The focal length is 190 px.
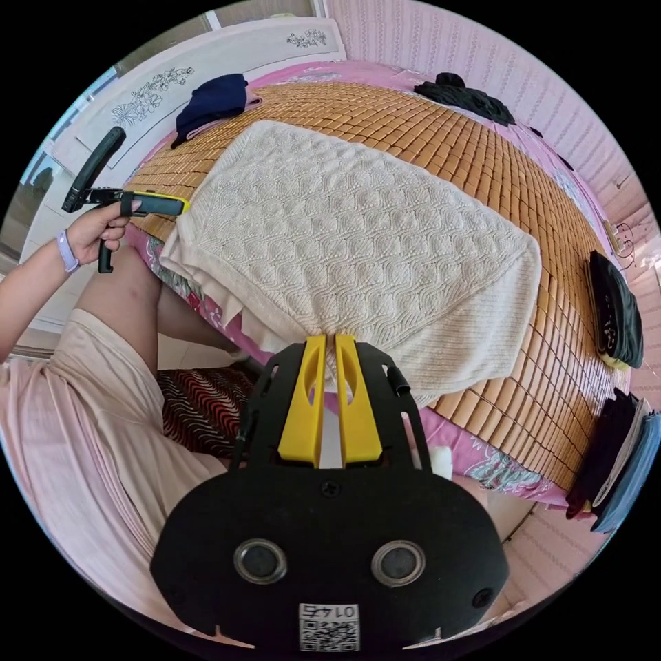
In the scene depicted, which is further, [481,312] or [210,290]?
[210,290]

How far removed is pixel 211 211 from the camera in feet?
0.590

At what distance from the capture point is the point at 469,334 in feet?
0.440

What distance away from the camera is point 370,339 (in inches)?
5.83

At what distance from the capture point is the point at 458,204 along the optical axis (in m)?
0.126

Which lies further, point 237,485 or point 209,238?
point 209,238

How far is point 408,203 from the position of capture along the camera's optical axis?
139mm

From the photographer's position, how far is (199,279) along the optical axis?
0.174m

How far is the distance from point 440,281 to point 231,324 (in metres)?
0.199

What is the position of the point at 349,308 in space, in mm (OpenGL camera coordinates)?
(15, 22, -151)

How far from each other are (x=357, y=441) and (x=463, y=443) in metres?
0.162

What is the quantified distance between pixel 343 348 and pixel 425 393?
86 millimetres

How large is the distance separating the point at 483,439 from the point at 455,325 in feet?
0.395

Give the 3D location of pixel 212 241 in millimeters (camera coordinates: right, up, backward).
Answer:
(-130, 105, -174)

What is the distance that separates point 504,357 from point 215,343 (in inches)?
24.43

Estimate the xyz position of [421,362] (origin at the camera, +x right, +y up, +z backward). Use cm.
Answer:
(7.3, -2.0, -14.4)

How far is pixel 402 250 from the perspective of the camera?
14.5 cm

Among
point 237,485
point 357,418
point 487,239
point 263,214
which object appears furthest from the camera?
point 263,214

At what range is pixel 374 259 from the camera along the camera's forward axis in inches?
6.04

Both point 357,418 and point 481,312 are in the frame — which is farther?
point 481,312

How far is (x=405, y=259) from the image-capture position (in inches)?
5.71

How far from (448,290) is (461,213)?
0.074m

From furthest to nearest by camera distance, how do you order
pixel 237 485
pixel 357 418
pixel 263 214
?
pixel 263 214 → pixel 357 418 → pixel 237 485
